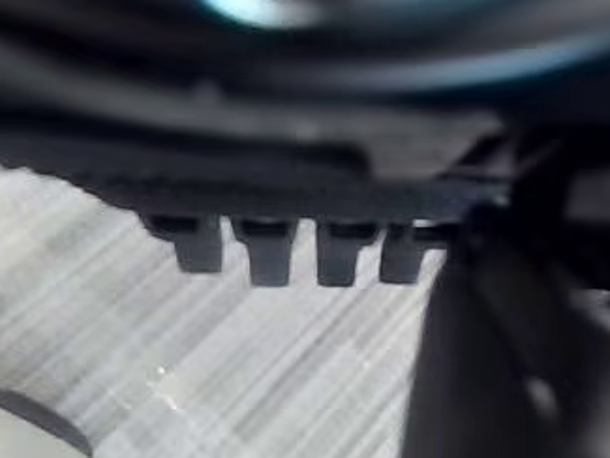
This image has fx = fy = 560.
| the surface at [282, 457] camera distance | 57.1 cm |
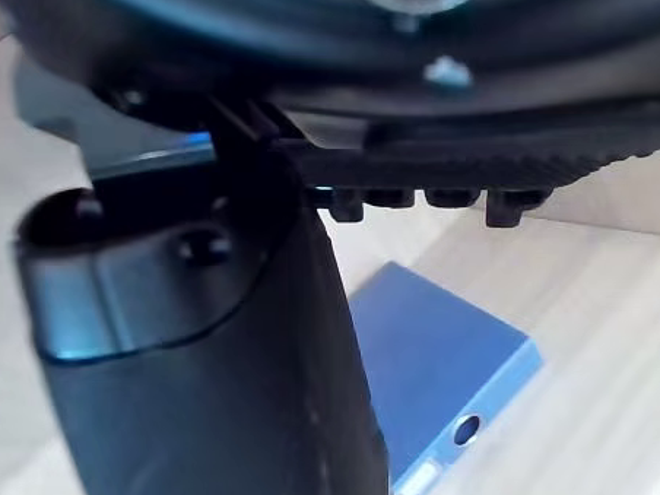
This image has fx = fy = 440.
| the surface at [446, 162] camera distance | 6.7 cm |
